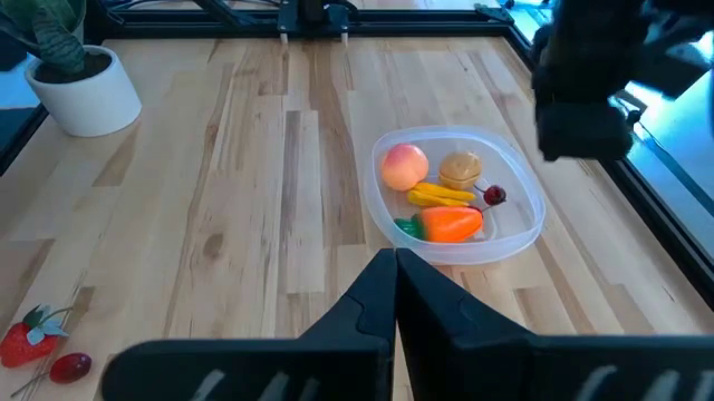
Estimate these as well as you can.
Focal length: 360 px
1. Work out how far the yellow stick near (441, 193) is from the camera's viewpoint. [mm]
395
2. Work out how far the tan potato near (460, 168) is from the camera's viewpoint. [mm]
401
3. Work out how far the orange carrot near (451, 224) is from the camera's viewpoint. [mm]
363
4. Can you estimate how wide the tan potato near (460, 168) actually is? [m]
0.045
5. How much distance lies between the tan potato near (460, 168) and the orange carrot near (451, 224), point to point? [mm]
73
